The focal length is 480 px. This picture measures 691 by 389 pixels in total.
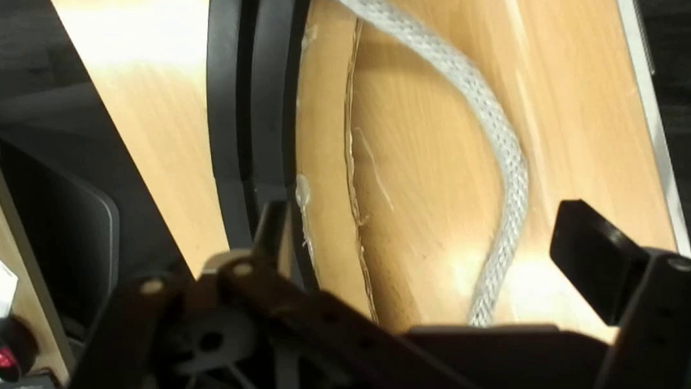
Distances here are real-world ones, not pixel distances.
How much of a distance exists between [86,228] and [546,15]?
4.179 feet

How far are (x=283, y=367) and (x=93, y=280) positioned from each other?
4.610ft

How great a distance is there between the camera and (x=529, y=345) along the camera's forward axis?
3.59 inches

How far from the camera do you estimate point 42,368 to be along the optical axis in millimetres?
1176

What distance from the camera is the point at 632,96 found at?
11.85 inches

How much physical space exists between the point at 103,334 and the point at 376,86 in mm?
309

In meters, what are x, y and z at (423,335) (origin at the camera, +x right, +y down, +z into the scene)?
(0.016, 0.028, 0.095)

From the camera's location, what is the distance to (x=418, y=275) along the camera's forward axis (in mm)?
412

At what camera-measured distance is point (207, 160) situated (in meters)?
0.472

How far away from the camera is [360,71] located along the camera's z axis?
37.3 centimetres

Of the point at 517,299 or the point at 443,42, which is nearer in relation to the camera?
the point at 443,42

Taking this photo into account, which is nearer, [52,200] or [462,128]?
[462,128]

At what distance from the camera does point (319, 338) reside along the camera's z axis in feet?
0.276

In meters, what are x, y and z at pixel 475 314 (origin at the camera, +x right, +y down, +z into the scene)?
(0.107, 0.099, 0.390)

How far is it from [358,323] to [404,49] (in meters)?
0.299

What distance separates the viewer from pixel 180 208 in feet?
1.667

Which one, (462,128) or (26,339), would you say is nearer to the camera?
(462,128)

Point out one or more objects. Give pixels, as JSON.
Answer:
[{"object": "rope", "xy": [514, 179]}]
